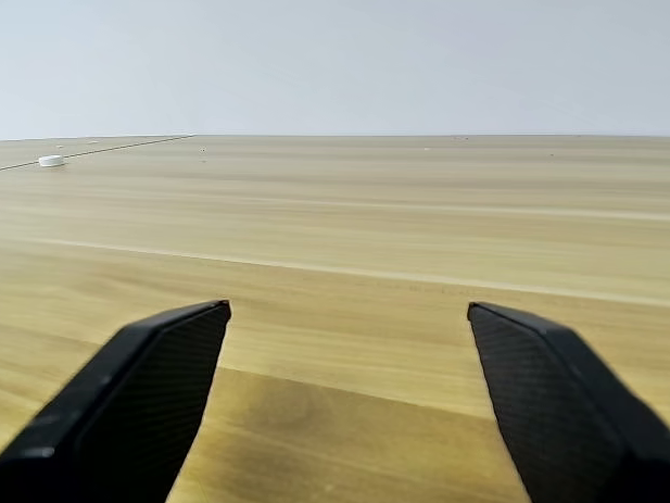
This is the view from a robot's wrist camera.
Q1. Judging from the image, how far is the spot at pixel <637, 197> from the small white disc located at <51, 161>? [metres] Just the number.
A1. 0.726

Q2. Depth reading at the small white disc located at <51, 161>? [metres] Just the number.
A2. 0.510

Q3. Seen from the camera, which is farther off, the spot at pixel <308, 55> or the spot at pixel <109, 237>?
A3. spot at pixel <308, 55>

Q4. What's the z-distance of the spot at pixel <289, 272> from the camera? [metres] Just the number.
A4. 0.192

Q5. How much more distant than the spot at pixel <161, 326> is the spot at pixel <637, 197>? [metres] Just the number.
A5. 0.205

Q6. How far back from the lens is the spot at pixel <381, 487>? [metres] Just the number.
A6. 0.086

Q7. What's the camera's distance to the spot at pixel <369, 279>? [metres] Just the number.
A7. 0.179

